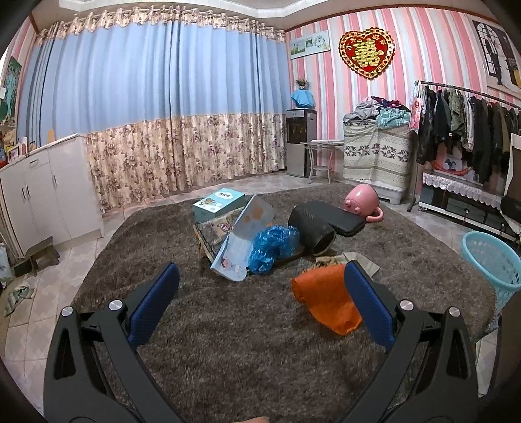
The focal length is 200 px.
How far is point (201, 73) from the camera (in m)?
2.02
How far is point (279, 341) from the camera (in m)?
0.18
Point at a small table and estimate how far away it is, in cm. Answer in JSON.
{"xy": [324, 144], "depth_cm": 244.2}
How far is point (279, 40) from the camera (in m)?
2.48
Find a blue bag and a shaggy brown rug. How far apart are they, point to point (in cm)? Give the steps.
Blue bag: at (273, 244), depth ≈ 31.0 cm
Shaggy brown rug: at (228, 325), depth ≈ 20.6 cm
Gap in the image plane ≈ 10.0 cm
Depth gap = 31.0 - 20.6 = 10.4 cm
Distance = sqrt(gap in the image plane^2 + depth gap^2) = sqrt(10.0^2 + 10.4^2) = 14.4 cm
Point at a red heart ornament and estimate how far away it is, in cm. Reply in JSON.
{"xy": [366, 53], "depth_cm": 175.1}
